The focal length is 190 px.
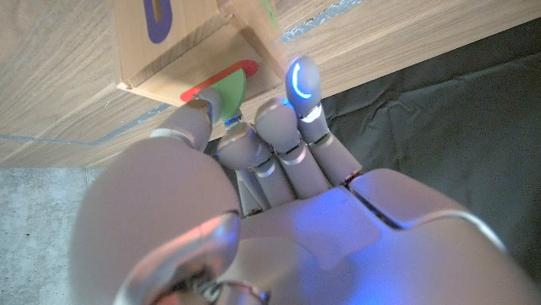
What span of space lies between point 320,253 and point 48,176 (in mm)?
734

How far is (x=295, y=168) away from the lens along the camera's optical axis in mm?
93

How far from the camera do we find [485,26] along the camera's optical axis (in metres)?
0.326

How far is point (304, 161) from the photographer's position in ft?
0.302

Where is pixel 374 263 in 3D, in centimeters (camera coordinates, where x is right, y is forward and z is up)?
(3.1, 5.4, -2.8)

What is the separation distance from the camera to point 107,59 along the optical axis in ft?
0.685

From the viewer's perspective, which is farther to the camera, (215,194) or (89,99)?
(89,99)

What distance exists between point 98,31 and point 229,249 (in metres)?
0.234

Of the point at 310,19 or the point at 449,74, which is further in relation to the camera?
the point at 449,74

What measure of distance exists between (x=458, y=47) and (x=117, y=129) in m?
0.696

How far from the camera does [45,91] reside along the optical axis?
0.763 feet

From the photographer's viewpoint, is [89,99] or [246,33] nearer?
[246,33]

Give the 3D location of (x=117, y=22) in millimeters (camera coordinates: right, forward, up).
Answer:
(-92, 116, 76)

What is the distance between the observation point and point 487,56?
0.362 m

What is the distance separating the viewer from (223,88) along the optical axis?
0.397 feet

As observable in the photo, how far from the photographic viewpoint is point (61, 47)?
7.25 inches

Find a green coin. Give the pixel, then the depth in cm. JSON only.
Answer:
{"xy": [228, 89], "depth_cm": 12.0}

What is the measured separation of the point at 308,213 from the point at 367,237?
0.068ft
